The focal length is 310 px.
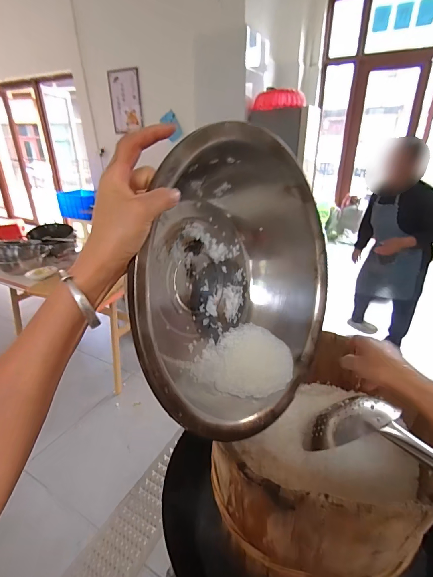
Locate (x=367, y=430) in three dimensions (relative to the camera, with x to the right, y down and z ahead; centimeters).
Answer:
(25.1, 23.5, 52.2)

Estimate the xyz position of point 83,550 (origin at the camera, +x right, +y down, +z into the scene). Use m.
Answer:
(-0.561, 1.107, 1.328)

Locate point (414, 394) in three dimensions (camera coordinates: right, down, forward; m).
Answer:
(0.227, 0.122, 0.361)

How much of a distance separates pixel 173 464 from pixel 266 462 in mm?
214

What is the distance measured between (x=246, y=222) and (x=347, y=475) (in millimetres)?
495

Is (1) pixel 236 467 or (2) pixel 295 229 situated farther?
(2) pixel 295 229

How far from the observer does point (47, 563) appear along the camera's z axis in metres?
1.347

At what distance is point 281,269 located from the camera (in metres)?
0.634

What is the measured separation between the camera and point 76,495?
151.6 cm

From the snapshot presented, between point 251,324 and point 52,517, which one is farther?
point 52,517

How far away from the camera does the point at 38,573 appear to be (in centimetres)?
131.6

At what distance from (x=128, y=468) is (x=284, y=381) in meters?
1.477

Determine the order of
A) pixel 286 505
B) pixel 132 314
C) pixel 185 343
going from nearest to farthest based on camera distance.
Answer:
pixel 132 314 < pixel 286 505 < pixel 185 343

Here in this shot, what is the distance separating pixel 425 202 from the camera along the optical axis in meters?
1.928

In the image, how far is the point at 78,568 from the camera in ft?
4.173

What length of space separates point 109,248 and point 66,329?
0.076 m

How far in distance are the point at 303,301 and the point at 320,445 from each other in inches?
10.21

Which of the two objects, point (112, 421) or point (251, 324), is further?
point (112, 421)

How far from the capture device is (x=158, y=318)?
49.7 cm

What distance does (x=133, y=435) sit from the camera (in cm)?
176.6

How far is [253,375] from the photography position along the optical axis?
0.552m

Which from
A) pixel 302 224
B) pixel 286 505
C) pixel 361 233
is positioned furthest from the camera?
pixel 361 233

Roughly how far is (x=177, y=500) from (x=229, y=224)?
574mm
